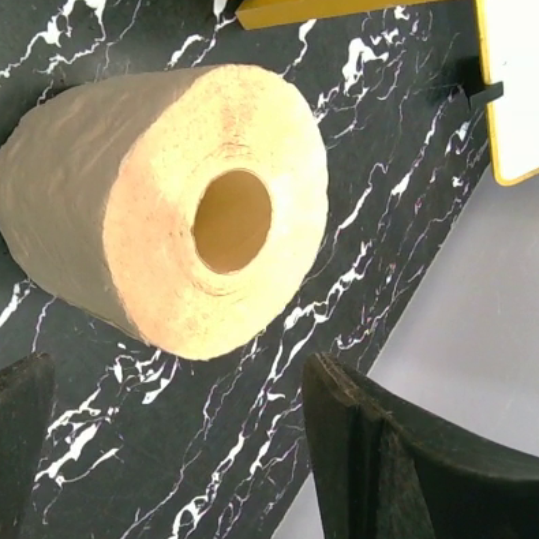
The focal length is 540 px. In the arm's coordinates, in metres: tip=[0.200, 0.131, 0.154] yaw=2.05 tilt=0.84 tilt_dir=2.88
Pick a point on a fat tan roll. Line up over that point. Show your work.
Fat tan roll: at (158, 199)
Going straight down, the gripper lands at: (0, 264)
Offset right in the picture ≈ 0.021 m
Offset up in the picture ≈ 0.040 m
Picture right, in the arm's axes = (cos(yaw), sin(yaw)) = (cos(2.05), sin(2.05)) = (-0.461, 0.887)
Picture up, in the arm's axes = (-sin(yaw), cos(yaw)) = (-0.887, -0.461)
Move = offset right × picture right + offset up × picture up = 0.021 × (-0.461, 0.887) + 0.040 × (-0.887, -0.461) = (-0.045, 0.000) m
Goal = tip + move = (0.200, 0.131) + (-0.045, 0.000) = (0.155, 0.131) m
Distance to move = √((-0.045)² + 0.000²) = 0.045 m
Already lined up (within 0.02 m)? 0.045 ≥ 0.02, so no
